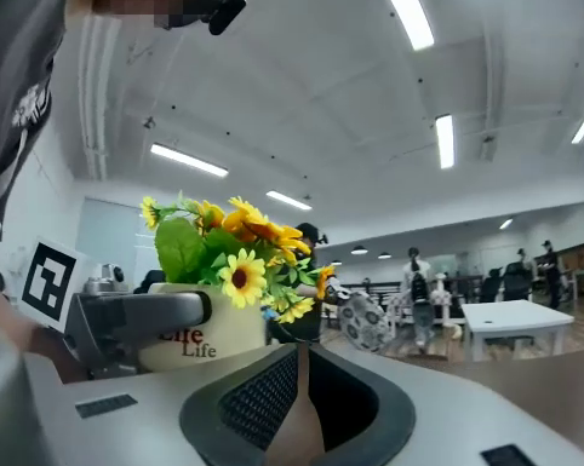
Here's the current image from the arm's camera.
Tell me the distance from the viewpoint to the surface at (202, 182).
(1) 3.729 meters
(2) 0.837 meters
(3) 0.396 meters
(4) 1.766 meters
(1) 3.729 meters
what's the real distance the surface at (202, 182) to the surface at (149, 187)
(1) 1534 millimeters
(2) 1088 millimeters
(2) 1088 millimeters
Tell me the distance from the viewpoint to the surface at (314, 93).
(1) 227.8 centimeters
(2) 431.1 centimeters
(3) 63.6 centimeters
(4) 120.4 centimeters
(1) 227.8 centimeters
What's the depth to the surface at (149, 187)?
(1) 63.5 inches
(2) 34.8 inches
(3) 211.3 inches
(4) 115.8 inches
(4) 115.8 inches
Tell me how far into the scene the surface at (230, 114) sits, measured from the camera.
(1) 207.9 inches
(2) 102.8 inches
(2) 102.8 inches
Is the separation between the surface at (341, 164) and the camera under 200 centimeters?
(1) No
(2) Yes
(1) No
